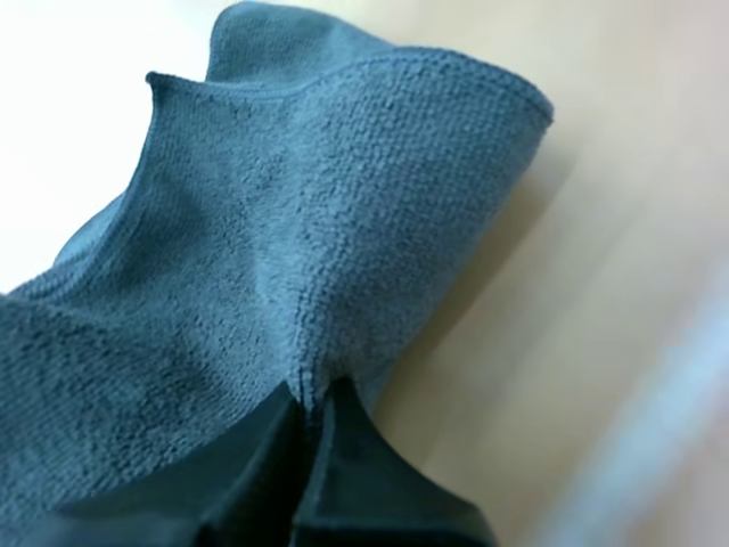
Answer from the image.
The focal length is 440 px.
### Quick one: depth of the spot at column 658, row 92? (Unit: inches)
5.5 in

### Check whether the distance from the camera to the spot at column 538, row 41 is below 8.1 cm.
no

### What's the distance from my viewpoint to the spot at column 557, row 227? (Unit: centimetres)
14.1 cm

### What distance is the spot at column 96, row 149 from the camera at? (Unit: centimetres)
27.2 cm

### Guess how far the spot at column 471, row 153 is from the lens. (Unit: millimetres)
113 mm

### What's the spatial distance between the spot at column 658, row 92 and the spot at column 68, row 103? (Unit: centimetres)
35.0 cm

